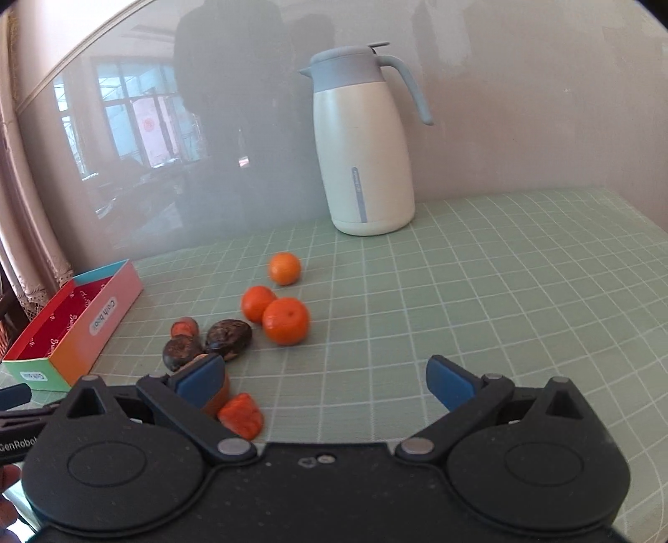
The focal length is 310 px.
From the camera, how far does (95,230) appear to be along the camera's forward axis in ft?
2.02

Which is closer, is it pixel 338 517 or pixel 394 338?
pixel 338 517

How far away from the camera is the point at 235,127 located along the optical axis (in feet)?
1.59

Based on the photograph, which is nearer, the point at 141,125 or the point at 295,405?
the point at 295,405

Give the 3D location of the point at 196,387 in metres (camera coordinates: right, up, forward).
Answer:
(-0.047, -0.038, 0.102)

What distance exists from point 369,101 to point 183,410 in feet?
1.29

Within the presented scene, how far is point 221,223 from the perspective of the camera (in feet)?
1.92

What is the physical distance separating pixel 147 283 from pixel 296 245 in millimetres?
274

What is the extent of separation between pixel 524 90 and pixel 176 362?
0.66m

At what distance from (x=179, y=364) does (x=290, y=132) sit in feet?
1.34

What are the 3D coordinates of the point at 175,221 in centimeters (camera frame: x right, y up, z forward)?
(-31.8, 13.0, 58.8)

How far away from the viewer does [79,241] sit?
0.64 meters

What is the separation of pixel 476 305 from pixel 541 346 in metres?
0.08

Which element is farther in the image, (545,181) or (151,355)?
(545,181)

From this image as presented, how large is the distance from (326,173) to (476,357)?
0.32 meters

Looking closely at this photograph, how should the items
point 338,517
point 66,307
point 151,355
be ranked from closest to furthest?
point 338,517 → point 151,355 → point 66,307

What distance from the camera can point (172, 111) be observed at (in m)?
0.47

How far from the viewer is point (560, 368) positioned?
186 mm

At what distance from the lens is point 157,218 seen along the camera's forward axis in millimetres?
589

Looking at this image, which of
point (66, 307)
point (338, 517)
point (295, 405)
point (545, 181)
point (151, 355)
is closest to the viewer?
point (338, 517)

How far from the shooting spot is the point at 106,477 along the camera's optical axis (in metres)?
0.04

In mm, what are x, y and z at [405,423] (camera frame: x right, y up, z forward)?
(53, -95, 192)

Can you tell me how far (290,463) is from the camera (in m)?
0.05
